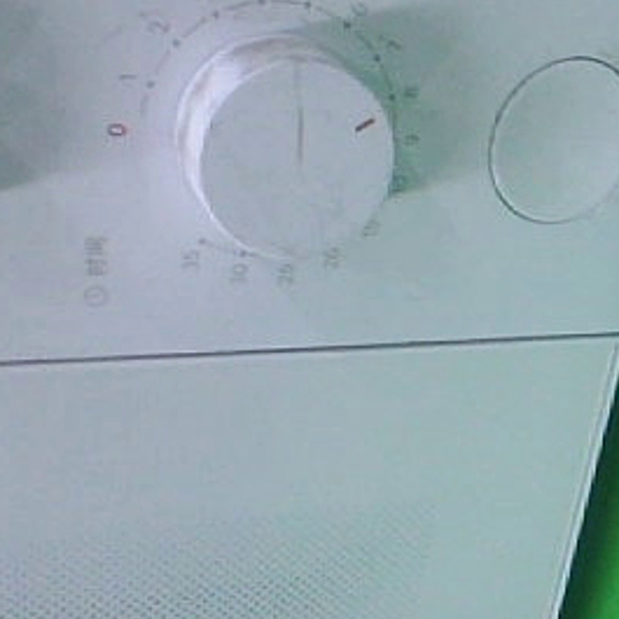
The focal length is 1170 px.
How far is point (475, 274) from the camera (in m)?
0.25
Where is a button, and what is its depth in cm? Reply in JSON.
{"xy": [566, 136], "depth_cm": 23.7}
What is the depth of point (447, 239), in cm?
24.0
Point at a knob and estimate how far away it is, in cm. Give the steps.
Position in the image: (290, 131)
Endpoints: (236, 46), (335, 244)
Span in pixels = √((335 − 236)² + (244 − 46)²) = 221 px
Actual span ≈ 3.8 cm
Distance from the camera = focal length × actual span / span in pixels = 1170 × 3.8 / 221 = 20.1 cm
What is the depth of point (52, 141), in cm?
20.3
